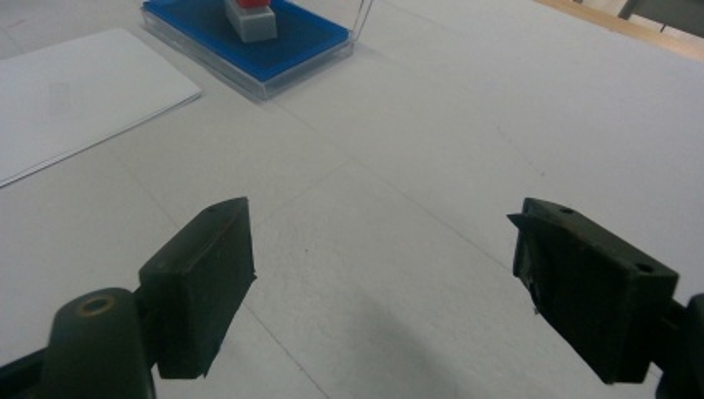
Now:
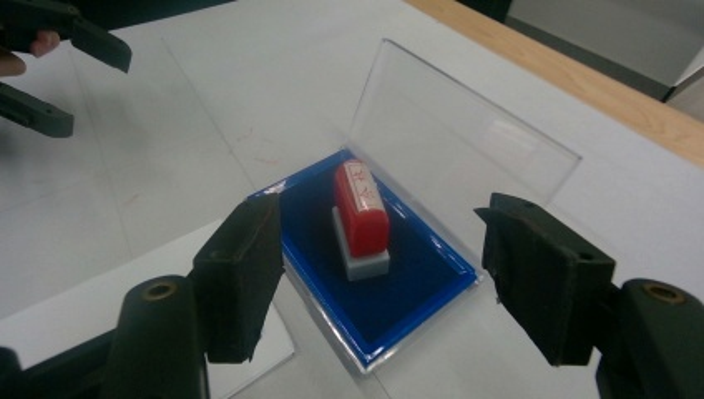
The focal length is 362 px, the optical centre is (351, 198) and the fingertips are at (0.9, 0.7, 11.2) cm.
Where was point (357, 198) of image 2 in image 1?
out of view
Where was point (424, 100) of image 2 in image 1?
out of view
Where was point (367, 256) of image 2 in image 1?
[254, 10]
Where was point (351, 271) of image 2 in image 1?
[243, 28]
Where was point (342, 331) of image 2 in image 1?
[241, 67]
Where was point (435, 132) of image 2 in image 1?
out of view
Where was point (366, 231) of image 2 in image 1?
out of view
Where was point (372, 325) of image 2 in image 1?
[266, 61]
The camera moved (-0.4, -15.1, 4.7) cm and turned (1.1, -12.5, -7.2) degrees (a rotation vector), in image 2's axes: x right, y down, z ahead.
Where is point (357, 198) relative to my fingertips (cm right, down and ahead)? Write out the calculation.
Match in image 1: out of view, so can't triangulate
Depth by eye: about 18.3 cm
Right of the camera = (x - centre x) * depth / focal length = (357 - 351) * 18.3 / 362 = 0.3 cm
Down from the camera = (y - centre y) * depth / focal length = (198 - 198) * 18.3 / 362 = 0.0 cm
From the fingertips = (right, down, depth) - fingertips = (0.3, 0.0, 18.3) - (0.9, 0.7, 11.2) = (-0.6, -0.7, 7.1) cm
Between the fingers? no
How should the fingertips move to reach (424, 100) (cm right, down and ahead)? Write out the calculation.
Match in image 1: out of view, so can't triangulate
Depth by eye: about 22.2 cm
Right of the camera = (x - centre x) * depth / focal length = (424 - 351) * 22.2 / 362 = 4.5 cm
Down from the camera = (y - centre y) * depth / focal length = (100 - 198) * 22.2 / 362 = -6.0 cm
From the fingertips = (right, down, depth) - fingertips = (4.5, -6.0, 22.2) - (0.9, 0.7, 11.2) = (3.6, -6.7, 11.0) cm
Between the fingers? no
